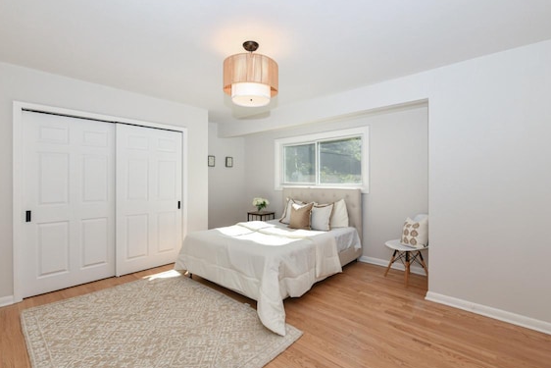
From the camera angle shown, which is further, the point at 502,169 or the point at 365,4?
the point at 502,169

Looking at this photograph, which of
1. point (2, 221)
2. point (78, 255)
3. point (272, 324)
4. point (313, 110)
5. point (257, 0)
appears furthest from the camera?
point (313, 110)

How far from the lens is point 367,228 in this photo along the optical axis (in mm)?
4296

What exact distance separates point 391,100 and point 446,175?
1.05 meters

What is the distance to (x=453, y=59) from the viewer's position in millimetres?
2709

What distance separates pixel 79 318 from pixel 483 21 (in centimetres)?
413

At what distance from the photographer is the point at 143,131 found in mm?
3939

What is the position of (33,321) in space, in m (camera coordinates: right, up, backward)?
(-2.13, -1.21, -2.52)

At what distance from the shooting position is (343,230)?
3938mm

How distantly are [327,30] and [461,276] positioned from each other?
103 inches

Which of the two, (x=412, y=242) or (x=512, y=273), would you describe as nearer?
(x=512, y=273)

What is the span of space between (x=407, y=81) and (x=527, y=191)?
1584 millimetres

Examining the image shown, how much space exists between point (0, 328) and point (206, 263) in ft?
5.84

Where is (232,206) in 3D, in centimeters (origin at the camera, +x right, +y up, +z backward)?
(-90, -48, -600)

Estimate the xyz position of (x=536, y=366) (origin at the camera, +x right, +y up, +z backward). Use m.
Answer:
(1.80, -1.26, -1.93)

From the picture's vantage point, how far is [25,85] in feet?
9.88

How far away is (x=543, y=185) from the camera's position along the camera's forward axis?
7.76ft

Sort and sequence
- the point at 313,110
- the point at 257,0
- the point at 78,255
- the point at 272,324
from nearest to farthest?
1. the point at 257,0
2. the point at 272,324
3. the point at 78,255
4. the point at 313,110

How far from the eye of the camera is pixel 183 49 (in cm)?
255

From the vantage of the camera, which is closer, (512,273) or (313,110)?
(512,273)

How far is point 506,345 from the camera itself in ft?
7.10

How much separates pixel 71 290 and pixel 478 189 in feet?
14.6

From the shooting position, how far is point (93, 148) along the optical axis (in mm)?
3509
